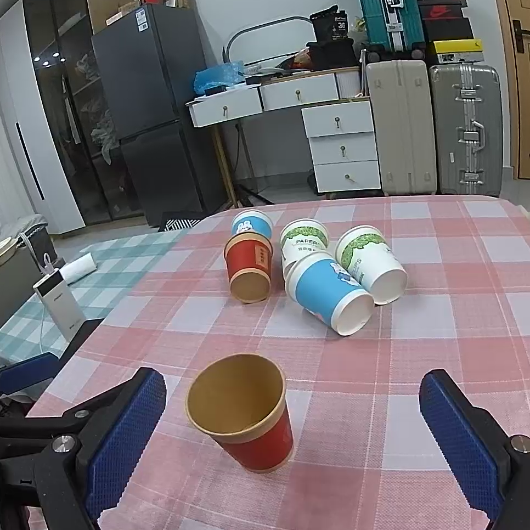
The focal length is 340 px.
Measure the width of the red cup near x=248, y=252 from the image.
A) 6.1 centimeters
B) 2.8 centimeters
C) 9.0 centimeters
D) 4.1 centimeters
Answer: A)
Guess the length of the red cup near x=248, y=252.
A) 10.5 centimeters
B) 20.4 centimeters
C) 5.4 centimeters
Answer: A)
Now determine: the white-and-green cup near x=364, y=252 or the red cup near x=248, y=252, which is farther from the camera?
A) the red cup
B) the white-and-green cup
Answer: A)
